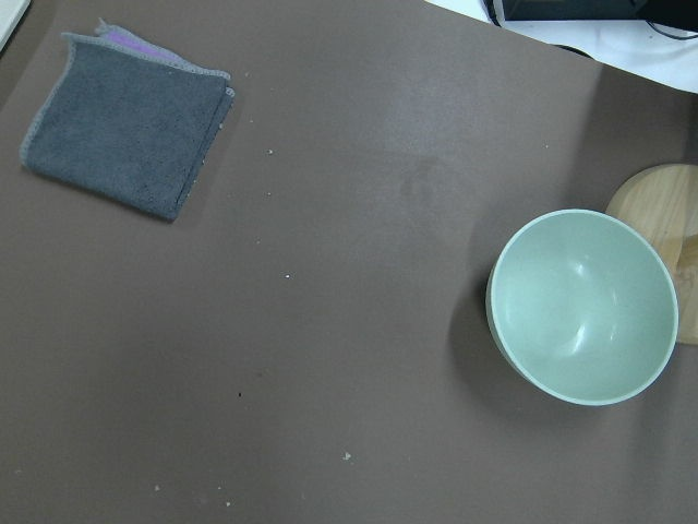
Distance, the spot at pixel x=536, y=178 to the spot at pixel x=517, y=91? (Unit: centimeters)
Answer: That's roughly 8.0 centimeters.
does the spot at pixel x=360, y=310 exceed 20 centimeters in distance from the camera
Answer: yes
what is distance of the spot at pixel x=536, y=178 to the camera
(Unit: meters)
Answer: Depth: 0.421 meters.
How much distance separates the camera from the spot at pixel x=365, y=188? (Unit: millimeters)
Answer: The spot at pixel x=365, y=188 sits about 406 millimeters away.
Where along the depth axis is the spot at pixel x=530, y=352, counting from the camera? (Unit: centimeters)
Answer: About 37.7 centimeters.
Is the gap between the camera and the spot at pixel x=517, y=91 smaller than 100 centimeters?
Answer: yes
